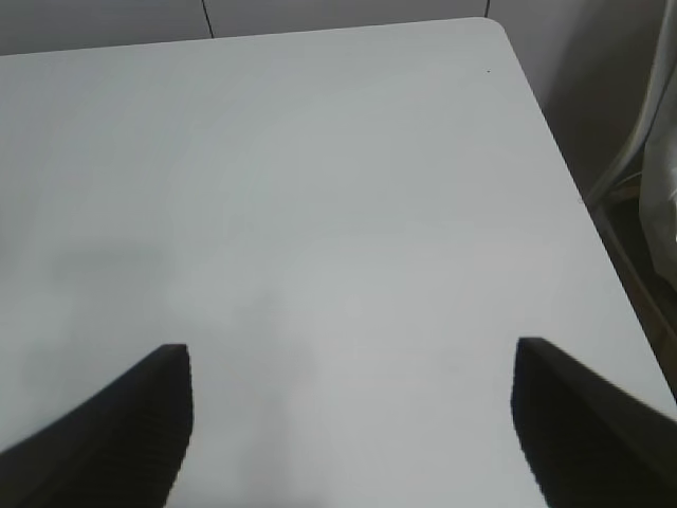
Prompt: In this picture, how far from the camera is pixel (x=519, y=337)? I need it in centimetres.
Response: 37.8 centimetres

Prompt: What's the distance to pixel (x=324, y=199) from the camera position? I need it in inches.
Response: 17.9 inches

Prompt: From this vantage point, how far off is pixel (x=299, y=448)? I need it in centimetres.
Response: 33.4 centimetres

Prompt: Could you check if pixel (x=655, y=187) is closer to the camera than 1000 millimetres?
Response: yes

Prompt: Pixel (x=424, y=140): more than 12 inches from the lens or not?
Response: yes

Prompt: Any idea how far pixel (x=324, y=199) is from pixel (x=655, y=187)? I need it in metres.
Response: 0.390 metres

